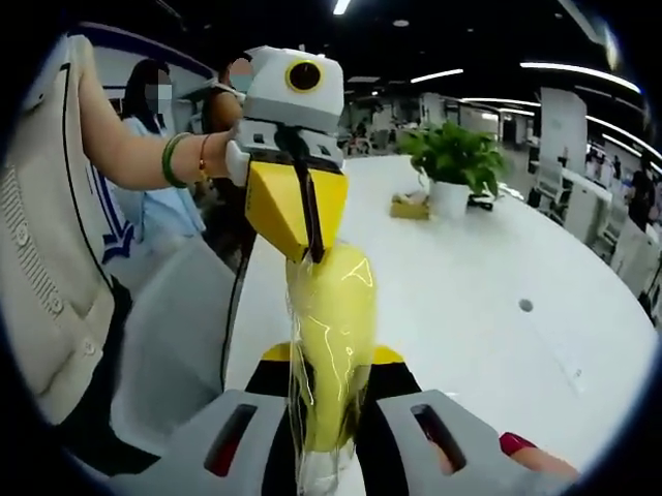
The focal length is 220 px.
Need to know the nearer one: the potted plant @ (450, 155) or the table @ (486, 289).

table

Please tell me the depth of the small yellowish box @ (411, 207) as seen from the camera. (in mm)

671

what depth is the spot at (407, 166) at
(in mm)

1369

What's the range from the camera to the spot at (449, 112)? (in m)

4.020

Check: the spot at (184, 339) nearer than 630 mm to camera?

Yes.

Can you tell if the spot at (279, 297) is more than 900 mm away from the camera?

No.

